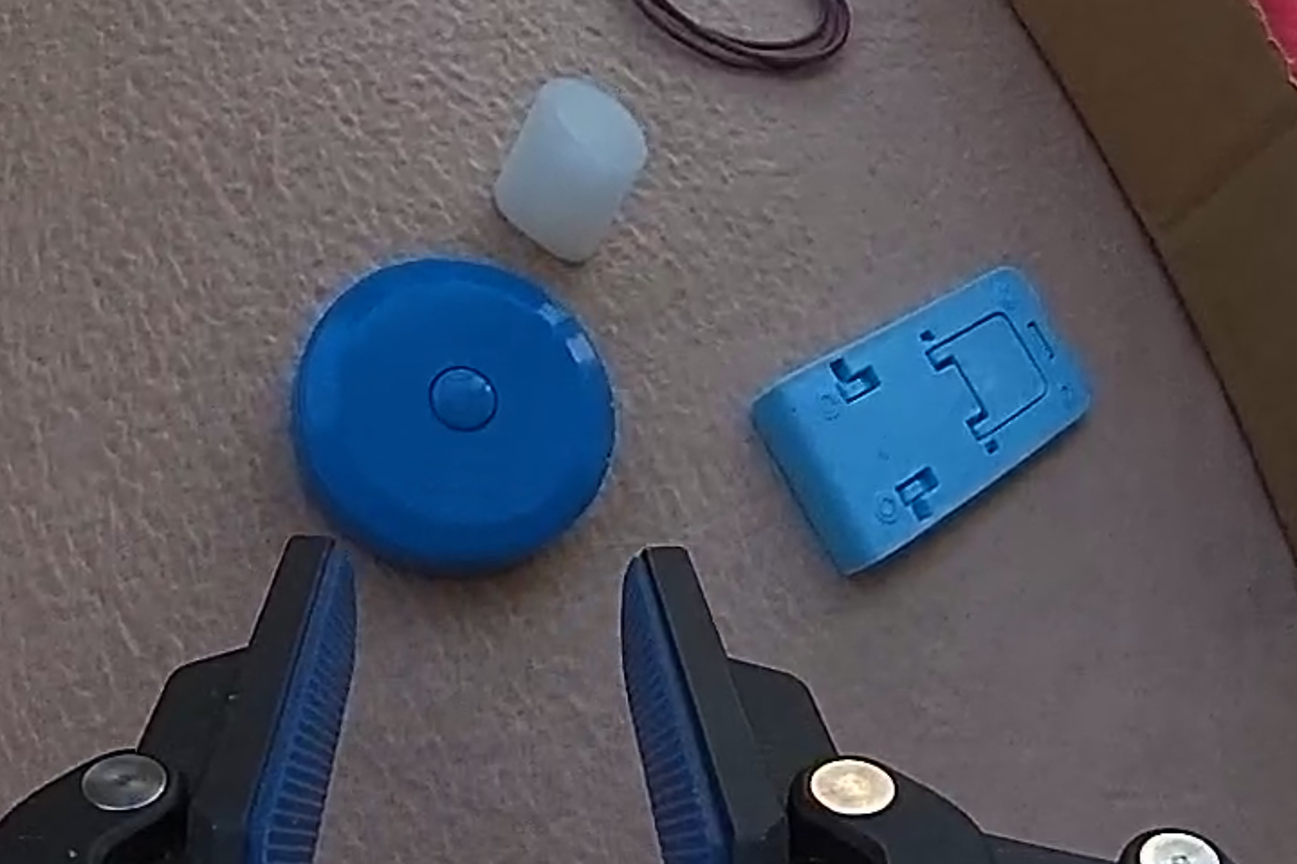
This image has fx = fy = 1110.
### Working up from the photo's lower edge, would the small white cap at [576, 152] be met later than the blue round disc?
yes

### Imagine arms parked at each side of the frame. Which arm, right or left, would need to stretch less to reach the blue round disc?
left

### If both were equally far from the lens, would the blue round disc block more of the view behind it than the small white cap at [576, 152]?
yes

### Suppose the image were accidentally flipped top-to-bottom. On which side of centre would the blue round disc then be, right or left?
left

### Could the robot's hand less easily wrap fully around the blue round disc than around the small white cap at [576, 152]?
yes

